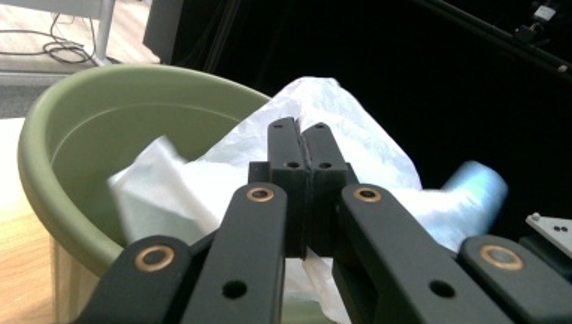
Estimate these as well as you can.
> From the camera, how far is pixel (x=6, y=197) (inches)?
12.4
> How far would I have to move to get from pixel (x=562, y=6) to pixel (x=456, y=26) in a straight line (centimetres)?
26.0
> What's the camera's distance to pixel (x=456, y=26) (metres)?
1.025
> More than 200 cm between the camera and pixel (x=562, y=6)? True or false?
False
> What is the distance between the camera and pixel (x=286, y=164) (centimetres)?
9.0
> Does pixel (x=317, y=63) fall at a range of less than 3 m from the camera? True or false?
True
